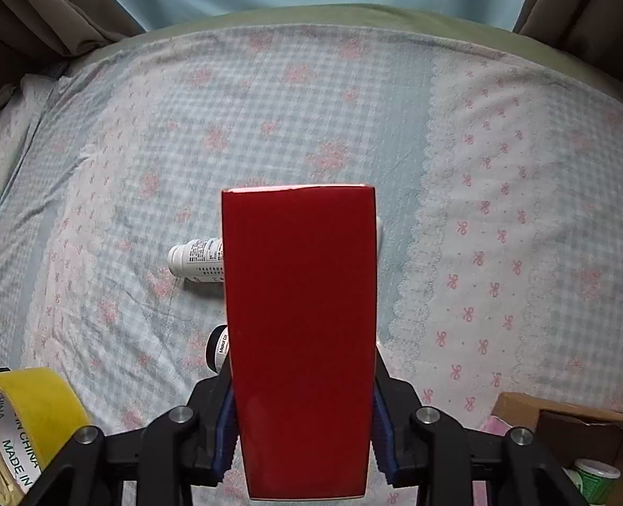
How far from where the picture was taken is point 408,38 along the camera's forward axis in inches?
15.87

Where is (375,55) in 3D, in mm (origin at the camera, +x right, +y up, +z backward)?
(98, 297, -416)

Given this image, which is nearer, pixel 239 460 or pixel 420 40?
pixel 239 460

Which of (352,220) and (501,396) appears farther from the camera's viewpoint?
(501,396)

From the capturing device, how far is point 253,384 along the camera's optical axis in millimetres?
85

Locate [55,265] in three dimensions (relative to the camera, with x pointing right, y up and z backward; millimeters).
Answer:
(-442, -15, -435)

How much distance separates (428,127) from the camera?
1.221 feet

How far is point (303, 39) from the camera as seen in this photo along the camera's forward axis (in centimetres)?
44.8

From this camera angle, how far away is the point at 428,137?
368mm

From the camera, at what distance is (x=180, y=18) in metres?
0.763

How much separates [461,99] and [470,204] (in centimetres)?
16.0

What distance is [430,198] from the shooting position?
349 mm

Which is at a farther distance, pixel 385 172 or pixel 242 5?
pixel 242 5

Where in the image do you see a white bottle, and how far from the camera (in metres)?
(197, 263), 0.336 metres

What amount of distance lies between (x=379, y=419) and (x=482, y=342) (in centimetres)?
27.2

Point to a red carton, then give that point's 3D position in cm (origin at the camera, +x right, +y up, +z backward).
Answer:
[301,333], at (-0.3, -2.1, -8.4)

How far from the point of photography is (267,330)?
0.275ft

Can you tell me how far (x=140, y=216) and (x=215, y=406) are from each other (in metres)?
0.416

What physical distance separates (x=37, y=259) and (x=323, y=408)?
642mm
